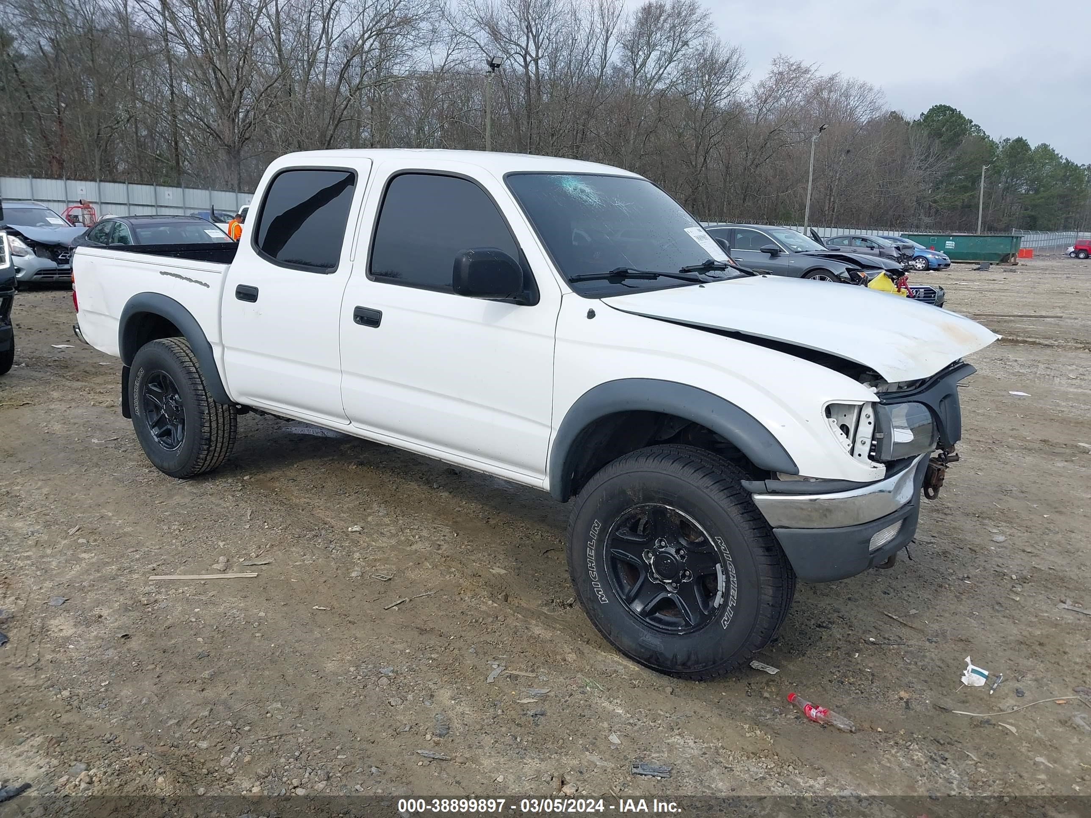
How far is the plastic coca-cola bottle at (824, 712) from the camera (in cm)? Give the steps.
Opposite edges: (787, 699), (854, 731)
Physical span ≈ 28.4 cm
Apparent span = √((854 − 787)² + (731 − 699)²) = 74 px
Focal length ≈ 840 px
Distance = focal length × physical span / apparent span = 840 × 28.4 / 74 = 322.4 cm
